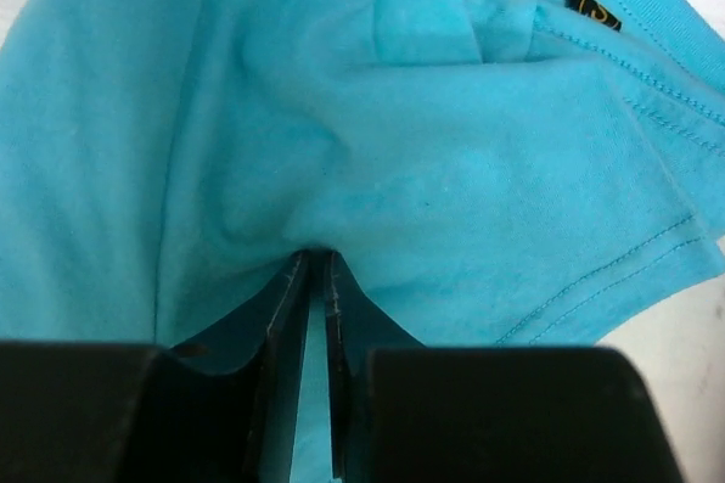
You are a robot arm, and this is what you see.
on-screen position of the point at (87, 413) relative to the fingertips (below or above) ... Below
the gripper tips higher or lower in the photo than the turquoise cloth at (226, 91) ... Lower
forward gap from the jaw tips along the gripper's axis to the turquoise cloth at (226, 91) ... 0.027 metres
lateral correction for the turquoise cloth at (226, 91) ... Left
